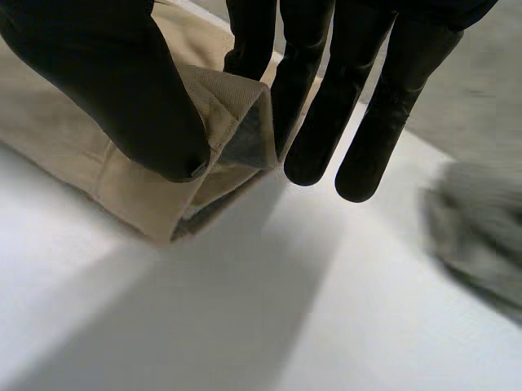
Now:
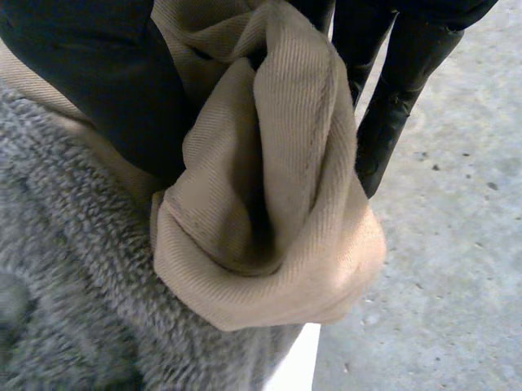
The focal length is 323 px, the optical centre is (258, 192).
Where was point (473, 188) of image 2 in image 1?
out of view
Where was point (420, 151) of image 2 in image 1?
out of view
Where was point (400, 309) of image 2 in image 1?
out of view
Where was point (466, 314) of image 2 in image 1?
out of view
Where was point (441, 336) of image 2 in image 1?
out of view
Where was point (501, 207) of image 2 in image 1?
out of view
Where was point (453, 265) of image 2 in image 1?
out of view
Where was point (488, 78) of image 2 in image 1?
out of view
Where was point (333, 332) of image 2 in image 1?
out of view
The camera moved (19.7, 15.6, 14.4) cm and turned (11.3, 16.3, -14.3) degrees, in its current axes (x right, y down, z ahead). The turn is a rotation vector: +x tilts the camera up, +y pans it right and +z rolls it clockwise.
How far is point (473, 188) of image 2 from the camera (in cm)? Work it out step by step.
Same point in image 1: out of view, so can't triangulate
Depth by eye ≈ 42.9 cm
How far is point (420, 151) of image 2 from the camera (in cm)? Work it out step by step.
Same point in image 1: out of view, so can't triangulate
Depth by eye ≈ 44.2 cm
